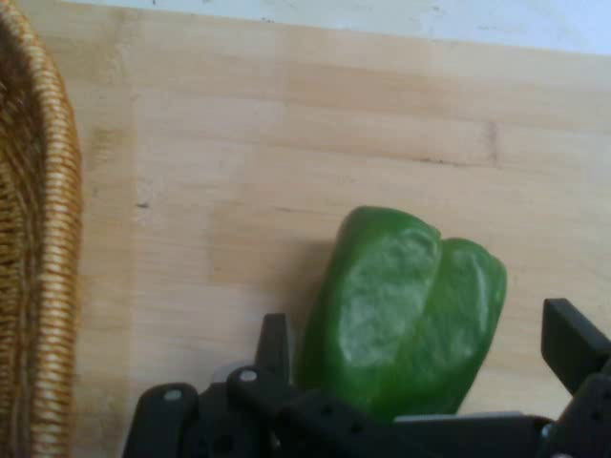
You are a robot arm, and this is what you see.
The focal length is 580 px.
How far is pixel (532,66) from me, looking through this camera? Answer in cm. Answer: 30.3 centimeters
From where this photo was taken, how far away is pixel (150,127)? Answer in cm. Answer: 28.2 centimeters
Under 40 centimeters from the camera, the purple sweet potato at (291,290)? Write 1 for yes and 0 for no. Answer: Can't see any purple sweet potato
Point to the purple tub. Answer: Not in view
